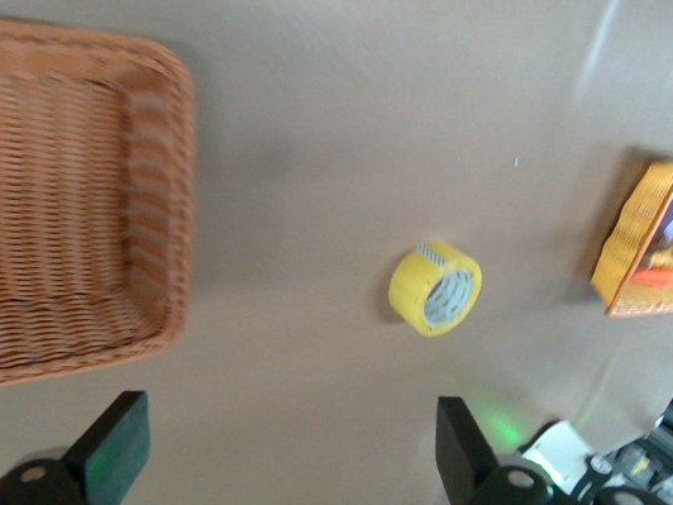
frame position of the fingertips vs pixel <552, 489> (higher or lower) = higher
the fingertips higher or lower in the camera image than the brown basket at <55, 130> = lower
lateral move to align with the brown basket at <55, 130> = 18.2 cm left
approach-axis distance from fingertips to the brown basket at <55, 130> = 19.5 cm
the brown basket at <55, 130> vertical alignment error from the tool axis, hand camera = 12.2 cm up
